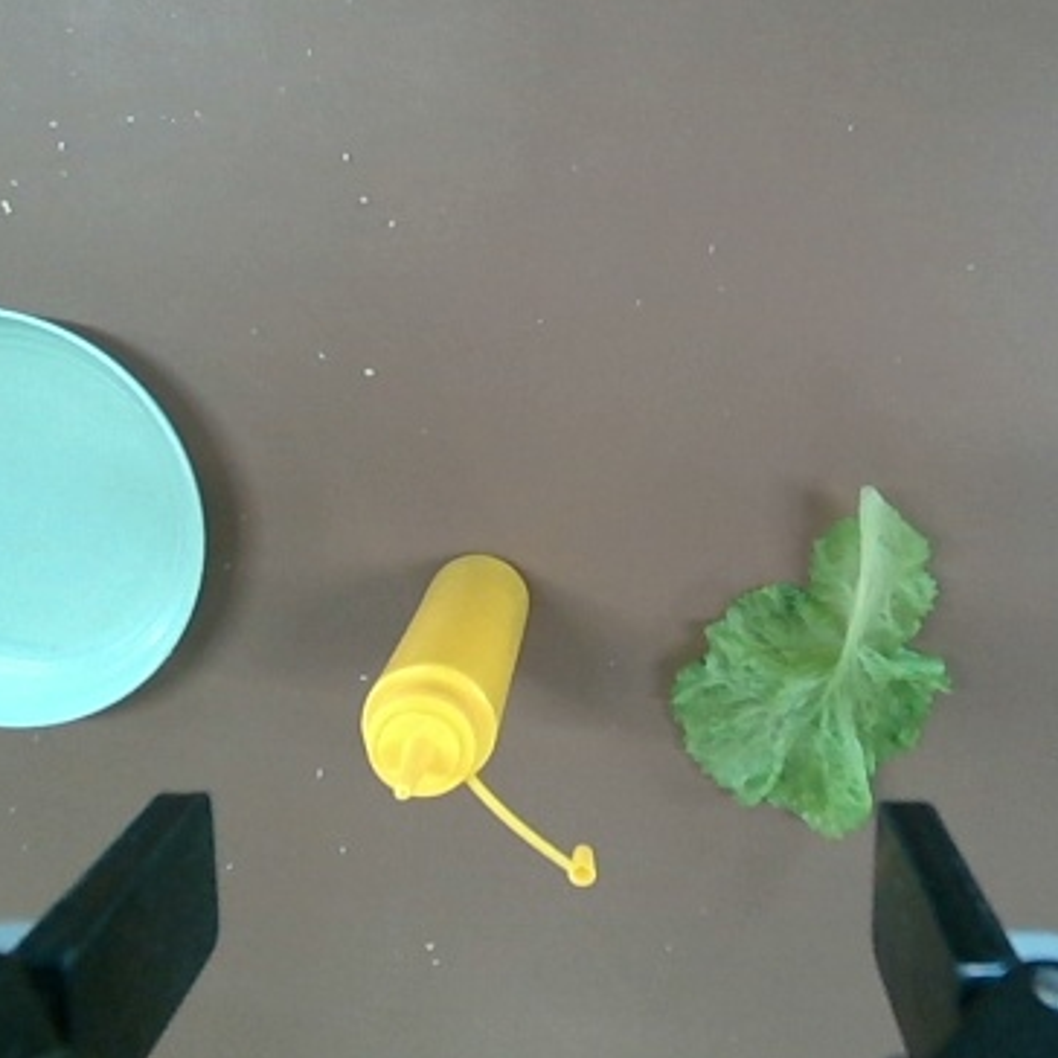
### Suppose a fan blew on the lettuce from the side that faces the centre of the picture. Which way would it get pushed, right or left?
right

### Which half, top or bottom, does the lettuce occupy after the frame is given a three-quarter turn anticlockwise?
bottom

